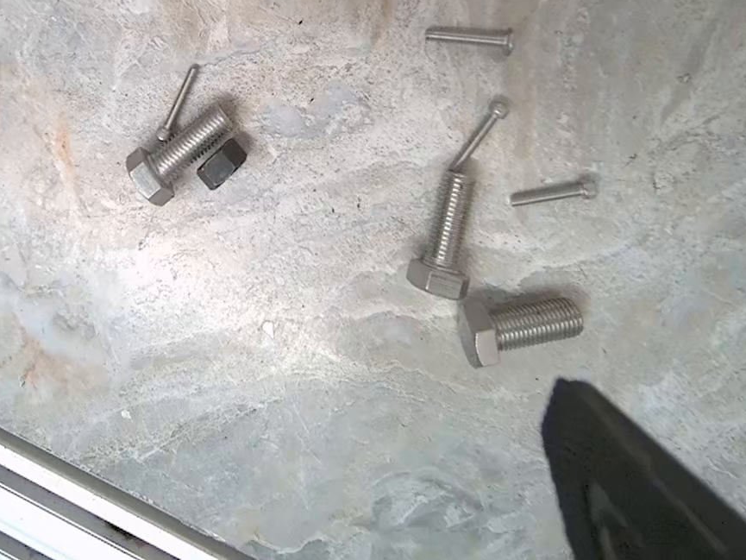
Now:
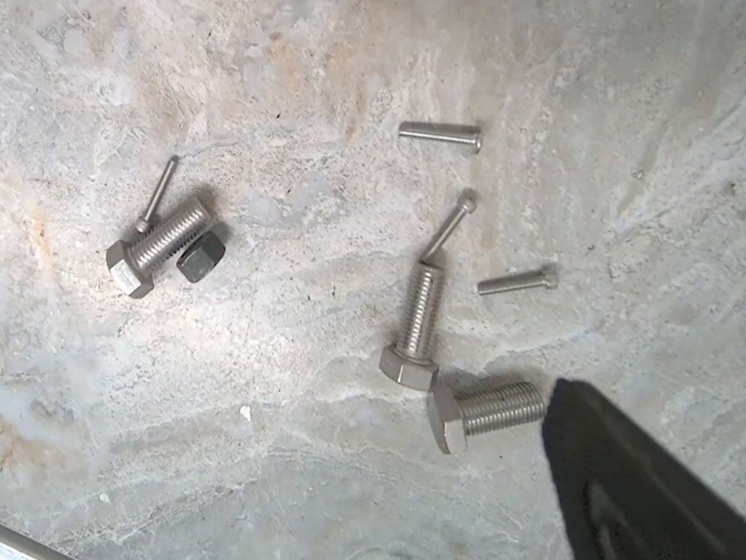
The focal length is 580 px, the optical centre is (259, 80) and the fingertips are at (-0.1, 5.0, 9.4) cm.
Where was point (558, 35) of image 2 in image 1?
out of view
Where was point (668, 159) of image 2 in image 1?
[717, 61]
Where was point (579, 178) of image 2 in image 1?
[619, 82]
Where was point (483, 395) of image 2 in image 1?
[518, 310]
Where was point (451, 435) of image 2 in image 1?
[483, 348]
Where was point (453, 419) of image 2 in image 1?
[486, 331]
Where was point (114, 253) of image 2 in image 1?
[134, 161]
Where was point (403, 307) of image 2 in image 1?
[431, 220]
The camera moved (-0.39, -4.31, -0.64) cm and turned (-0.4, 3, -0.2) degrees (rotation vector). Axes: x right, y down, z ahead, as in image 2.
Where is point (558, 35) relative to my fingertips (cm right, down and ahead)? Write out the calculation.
Match in image 1: out of view, so can't triangulate
Depth by eye: about 27.0 cm
Right of the camera = (x - centre x) * depth / focal length = (558 - 259) * 27.0 / 580 = 13.9 cm
Down from the camera = (y - centre y) * depth / focal length = (35 - 80) * 27.0 / 580 = -2.1 cm
From the fingertips = (right, down, depth) - fingertips = (13.9, -2.1, 27.0) - (-0.1, 5.0, 9.4) = (14.0, -7.1, 17.6) cm
Is that point where the fingertips would close? no
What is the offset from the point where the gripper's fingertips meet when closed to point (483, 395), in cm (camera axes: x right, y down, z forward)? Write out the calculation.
Match in image 1: (518, 310)
Lens distortion: small, but non-square pixels can throw off triangulation
Depth by eye: about 27.0 cm
Right of the camera: about 10.5 cm
Down from the camera: about 13.7 cm
From the fingertips = (right, down, depth) - fingertips = (10.5, 13.7, 27.0) - (-0.1, 5.0, 9.4) = (10.6, 8.7, 17.6) cm
Is that point where the fingertips would close? no
